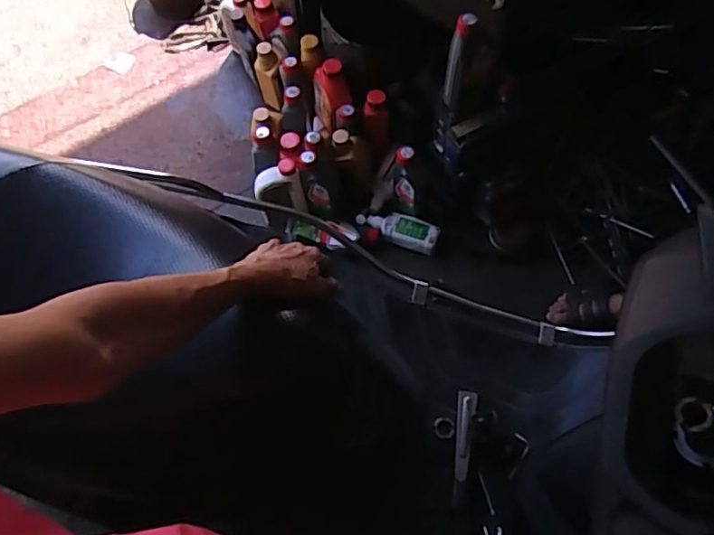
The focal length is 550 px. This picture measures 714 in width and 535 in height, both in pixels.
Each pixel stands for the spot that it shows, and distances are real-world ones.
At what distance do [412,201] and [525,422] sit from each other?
0.654 metres

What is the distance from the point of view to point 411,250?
4.740 feet

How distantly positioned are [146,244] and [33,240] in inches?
4.66

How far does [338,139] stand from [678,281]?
1.050 m

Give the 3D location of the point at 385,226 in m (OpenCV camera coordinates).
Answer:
(0.076, -0.106, 1.430)

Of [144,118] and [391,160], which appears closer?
[391,160]

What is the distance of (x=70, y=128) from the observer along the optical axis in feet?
5.669

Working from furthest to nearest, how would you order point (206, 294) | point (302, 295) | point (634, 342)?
point (302, 295)
point (206, 294)
point (634, 342)

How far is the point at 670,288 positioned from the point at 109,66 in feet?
6.067

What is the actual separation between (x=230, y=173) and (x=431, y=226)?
0.592 m

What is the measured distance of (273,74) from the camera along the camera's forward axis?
1551 mm

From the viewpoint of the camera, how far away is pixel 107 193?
0.676m

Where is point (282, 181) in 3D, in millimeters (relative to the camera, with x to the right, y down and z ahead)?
(-178, -208, 1347)

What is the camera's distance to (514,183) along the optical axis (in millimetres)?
1357

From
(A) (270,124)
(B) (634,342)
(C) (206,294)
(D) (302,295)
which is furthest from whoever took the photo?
(A) (270,124)

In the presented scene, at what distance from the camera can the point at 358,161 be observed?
1490mm

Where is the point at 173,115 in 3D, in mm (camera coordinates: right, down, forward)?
(-556, -463, 1713)

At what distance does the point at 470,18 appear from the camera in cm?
110.4

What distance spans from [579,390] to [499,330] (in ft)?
0.553

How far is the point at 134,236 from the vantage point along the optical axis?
2.161 ft

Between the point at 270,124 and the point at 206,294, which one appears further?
the point at 270,124

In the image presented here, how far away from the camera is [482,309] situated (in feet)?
3.297

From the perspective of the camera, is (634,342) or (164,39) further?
(164,39)
